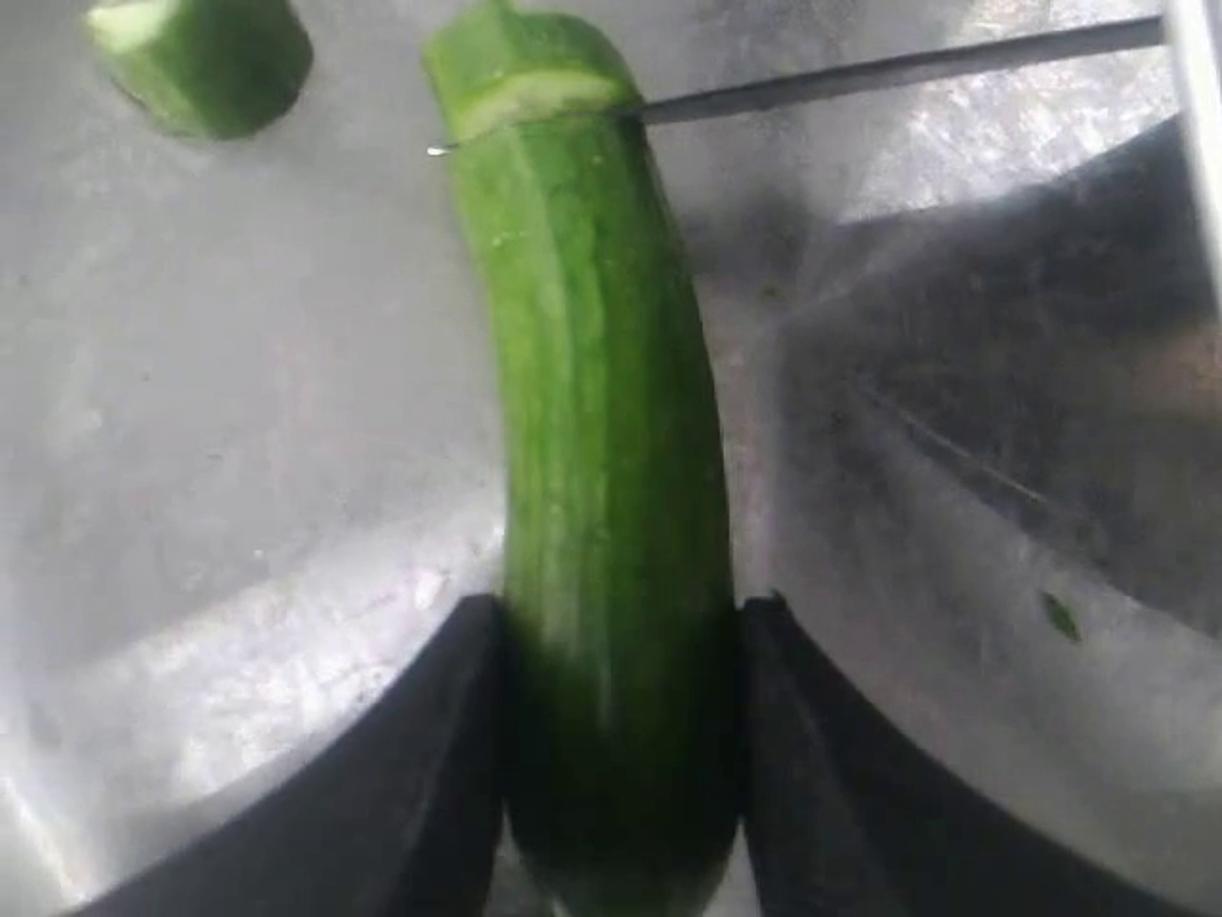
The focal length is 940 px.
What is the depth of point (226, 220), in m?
0.135
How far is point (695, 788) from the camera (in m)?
0.102
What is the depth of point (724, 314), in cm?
14.2
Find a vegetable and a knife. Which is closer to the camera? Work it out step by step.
Vegetable: pixel (625, 759), depth ≈ 9.9 cm
Knife: pixel (1131, 33), depth ≈ 16.1 cm
Depths: 9.9 < 16.1
Answer: vegetable
